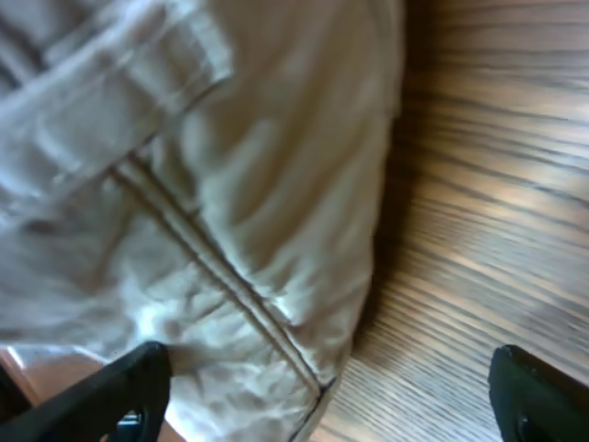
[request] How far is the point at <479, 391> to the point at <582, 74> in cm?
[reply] 12.1
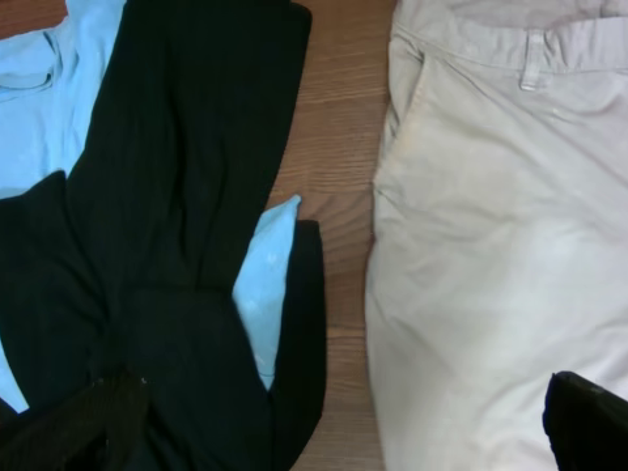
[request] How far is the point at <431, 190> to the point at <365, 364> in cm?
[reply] 17.0
